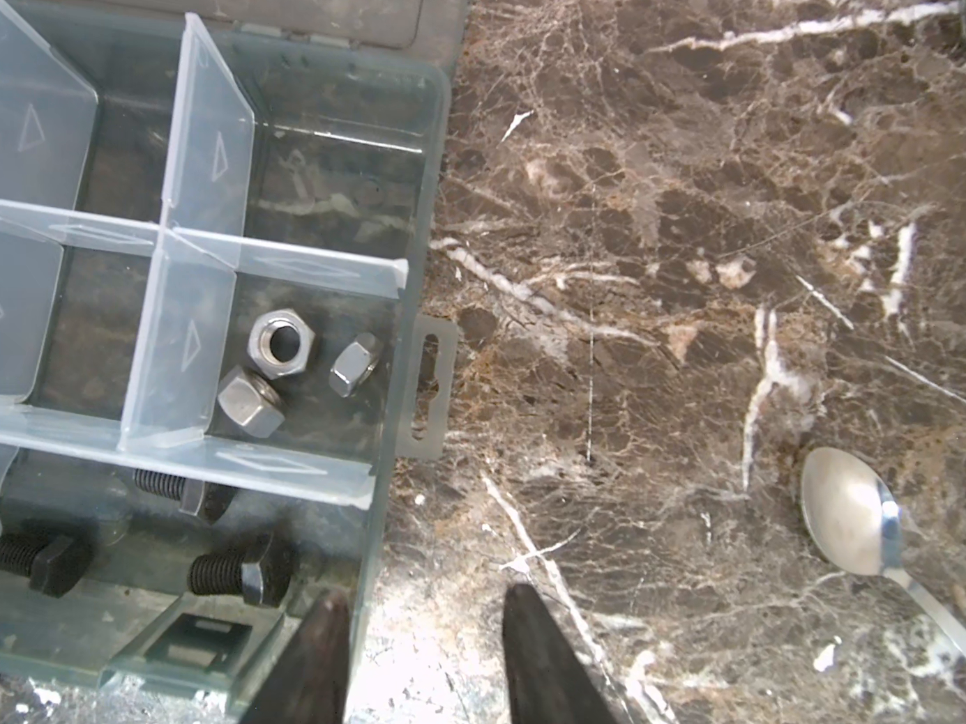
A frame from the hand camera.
To aim directly at the marble at (764, 246), the end effector must shift, in its own camera frame, up.
Distance from the fingertips to the silver hex nut at (248, 399): 10.1 centimeters.
In the gripper's forward direction, the gap from the tips to the marble at (764, 246) measures 13.3 centimeters.
The gap from the gripper tips to the metal spoon at (853, 515) is around 18.1 centimeters.
Compared with the fingertips, the marble at (764, 246) sits off to the side by 14.5 centimeters right.
